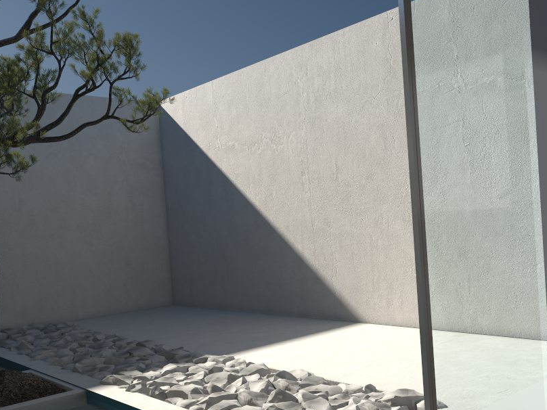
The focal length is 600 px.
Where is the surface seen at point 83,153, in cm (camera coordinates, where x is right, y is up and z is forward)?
(-234, 64, 744)

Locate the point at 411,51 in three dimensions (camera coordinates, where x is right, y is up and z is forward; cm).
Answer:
(47, 52, 206)

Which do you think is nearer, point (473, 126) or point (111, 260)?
point (473, 126)

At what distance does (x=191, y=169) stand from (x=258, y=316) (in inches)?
87.6

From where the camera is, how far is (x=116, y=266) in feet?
24.9

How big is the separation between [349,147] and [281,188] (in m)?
1.03

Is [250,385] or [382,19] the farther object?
[382,19]

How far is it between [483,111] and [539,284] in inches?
32.2

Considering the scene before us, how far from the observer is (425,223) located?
2.07 m

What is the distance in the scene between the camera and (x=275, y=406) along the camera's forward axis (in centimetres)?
301

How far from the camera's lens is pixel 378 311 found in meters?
5.44

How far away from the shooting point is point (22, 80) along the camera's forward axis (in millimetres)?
3497

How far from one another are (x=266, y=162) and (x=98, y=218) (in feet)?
7.87

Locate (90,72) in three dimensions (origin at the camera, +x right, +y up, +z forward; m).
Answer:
(-1.05, 0.76, 3.48)

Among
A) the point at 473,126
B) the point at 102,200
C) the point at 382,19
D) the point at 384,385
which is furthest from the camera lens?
the point at 102,200

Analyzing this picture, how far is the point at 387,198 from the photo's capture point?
5334 millimetres

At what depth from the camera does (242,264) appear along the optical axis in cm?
692

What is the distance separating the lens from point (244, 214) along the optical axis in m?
6.87

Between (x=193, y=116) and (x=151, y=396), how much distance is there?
4644 millimetres

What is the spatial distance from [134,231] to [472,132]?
6.10 m

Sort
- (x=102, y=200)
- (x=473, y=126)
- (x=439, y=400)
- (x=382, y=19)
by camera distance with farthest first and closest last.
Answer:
(x=102, y=200)
(x=382, y=19)
(x=473, y=126)
(x=439, y=400)

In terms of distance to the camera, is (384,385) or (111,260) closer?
(384,385)

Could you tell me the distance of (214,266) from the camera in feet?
24.1
